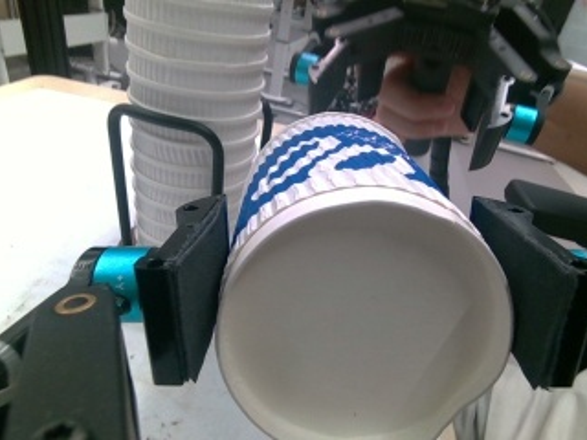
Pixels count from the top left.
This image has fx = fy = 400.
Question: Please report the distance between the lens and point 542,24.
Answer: About 18.8 cm from the camera.

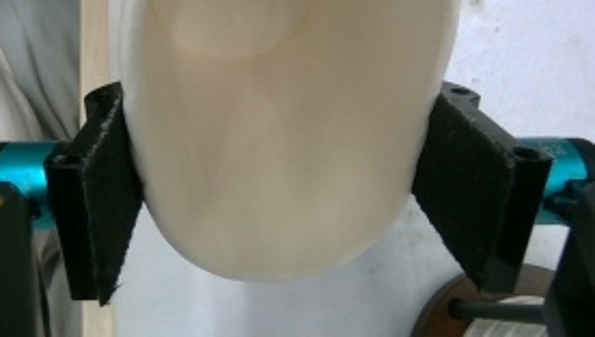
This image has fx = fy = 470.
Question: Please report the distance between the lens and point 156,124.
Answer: About 9.2 cm from the camera.

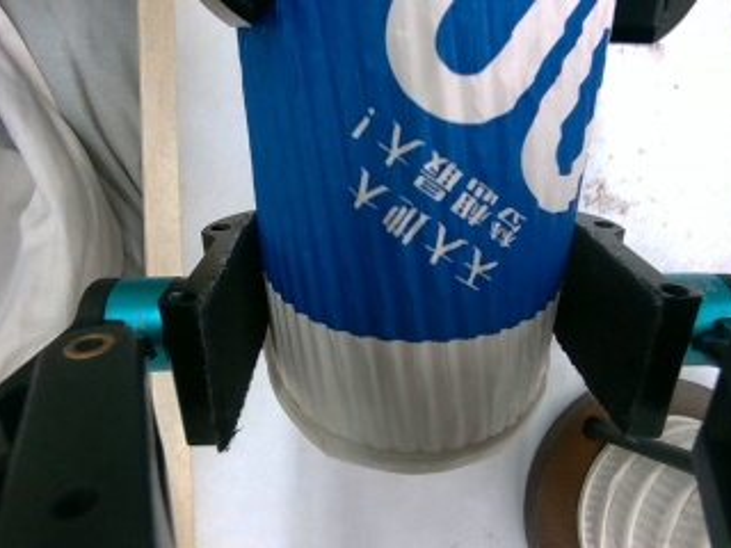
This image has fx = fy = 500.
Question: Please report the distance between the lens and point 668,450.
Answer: About 14.8 cm from the camera.

